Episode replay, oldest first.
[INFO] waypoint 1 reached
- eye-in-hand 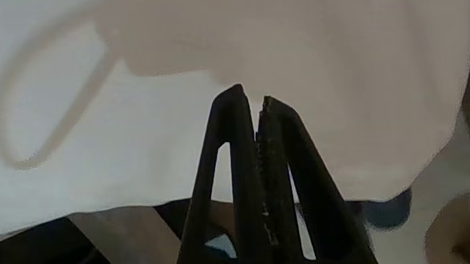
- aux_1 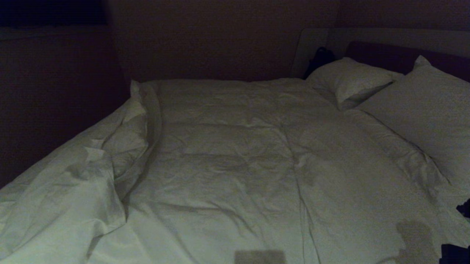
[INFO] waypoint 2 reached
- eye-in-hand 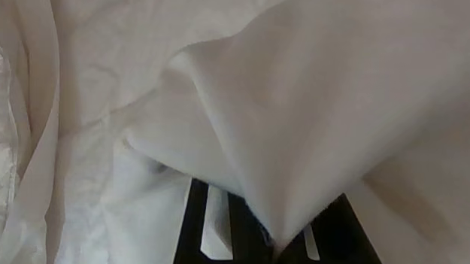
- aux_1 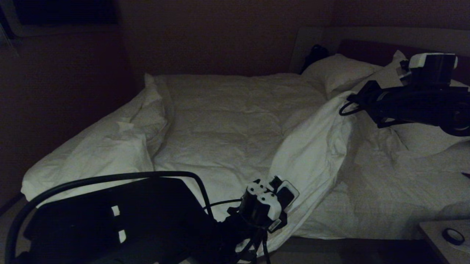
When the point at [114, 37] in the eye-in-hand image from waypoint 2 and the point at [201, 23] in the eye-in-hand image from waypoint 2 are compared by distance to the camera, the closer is the point at [201, 23] in the eye-in-hand image from waypoint 2.
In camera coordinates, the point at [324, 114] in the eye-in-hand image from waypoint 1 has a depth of 239 millimetres.
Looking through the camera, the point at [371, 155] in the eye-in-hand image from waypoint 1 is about 263 millimetres away.
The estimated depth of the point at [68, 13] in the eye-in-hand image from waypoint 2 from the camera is 1108 millimetres.
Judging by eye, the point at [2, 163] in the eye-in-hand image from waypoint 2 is 792 millimetres from the camera.
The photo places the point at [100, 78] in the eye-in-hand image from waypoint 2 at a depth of 918 millimetres.
